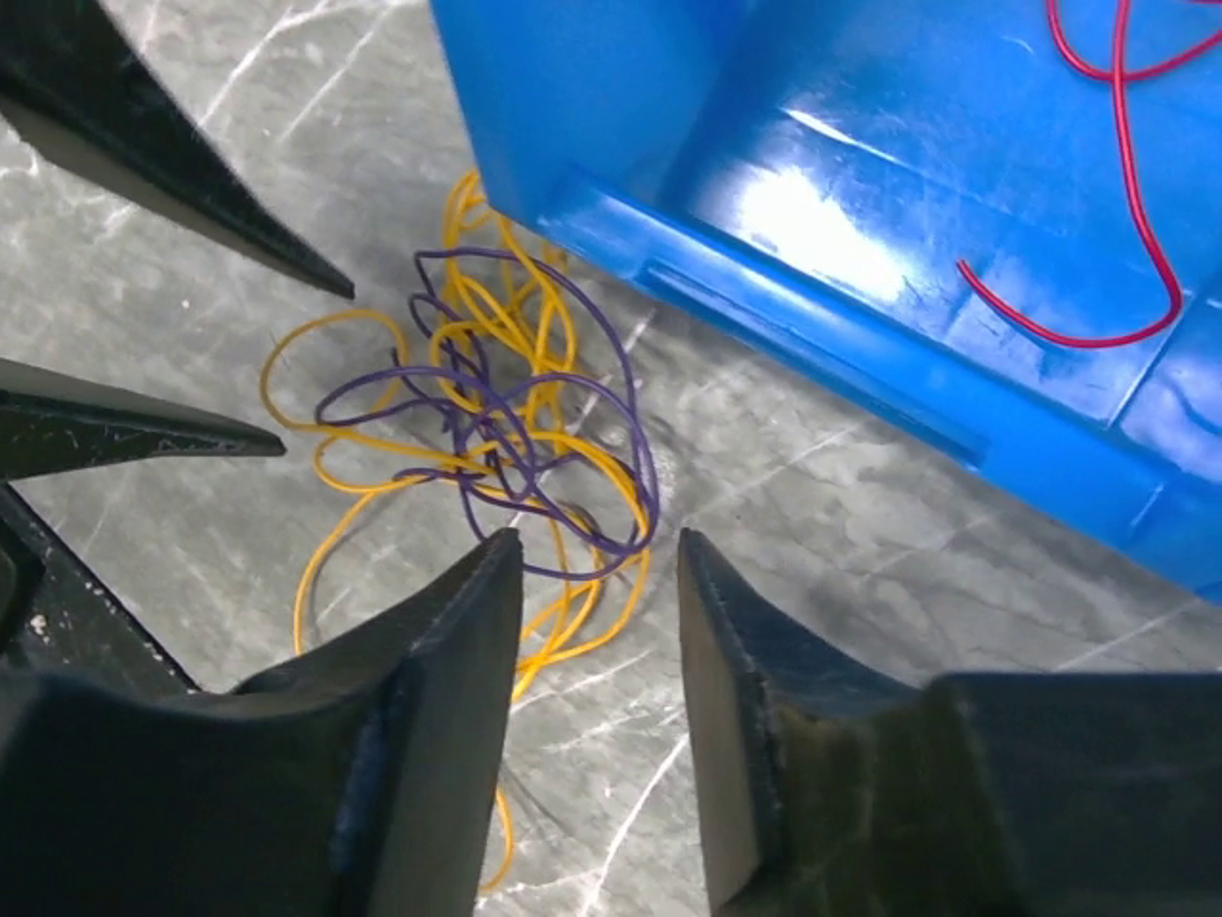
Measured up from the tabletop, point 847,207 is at 0.0cm.
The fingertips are 6.6cm off the tabletop.
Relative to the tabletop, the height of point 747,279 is 5.5cm.
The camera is 20.3cm above the tabletop.
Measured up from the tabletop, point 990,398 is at 5.5cm.
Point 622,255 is 5.6cm above the tabletop.
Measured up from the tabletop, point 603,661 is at 0.0cm.
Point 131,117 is 10.2cm above the tabletop.
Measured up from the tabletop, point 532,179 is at 6.4cm.
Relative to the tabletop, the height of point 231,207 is 7.6cm.
